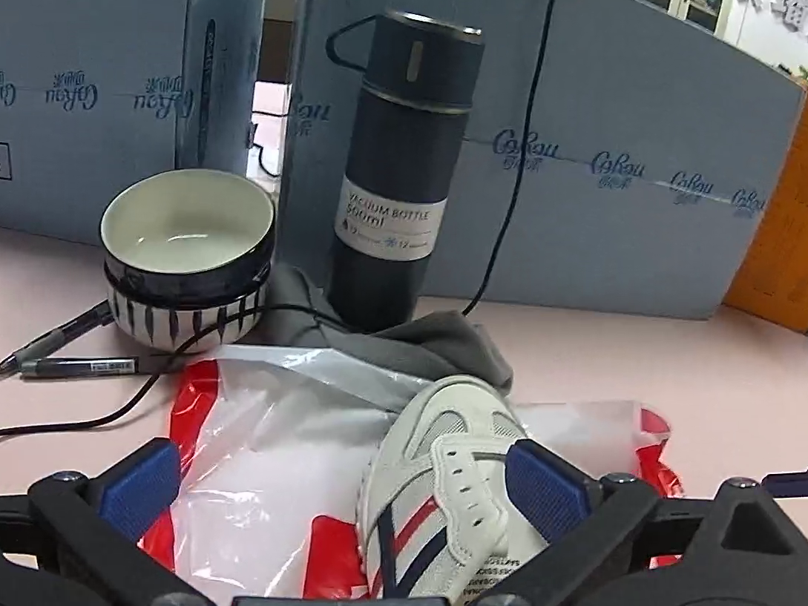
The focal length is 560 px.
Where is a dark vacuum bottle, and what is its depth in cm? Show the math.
Pixel: (406, 164)
Opposite edges: (346, 164), (451, 184)
Span in the image = sqrt((451 - 346)**2 + (184 - 164)**2) = 107 px
True span ~ 6.5 cm
Depth = focal length * true span / span in the image = 560 * 6.5 / 107 = 34.0 cm
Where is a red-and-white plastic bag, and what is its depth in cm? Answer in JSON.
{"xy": [258, 432], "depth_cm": 30.3}
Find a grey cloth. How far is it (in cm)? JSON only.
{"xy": [428, 343], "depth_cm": 34.4}
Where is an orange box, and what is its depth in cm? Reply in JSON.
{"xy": [806, 202], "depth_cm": 47.2}
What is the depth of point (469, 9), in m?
0.329
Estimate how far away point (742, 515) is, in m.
0.077
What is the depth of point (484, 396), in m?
0.299
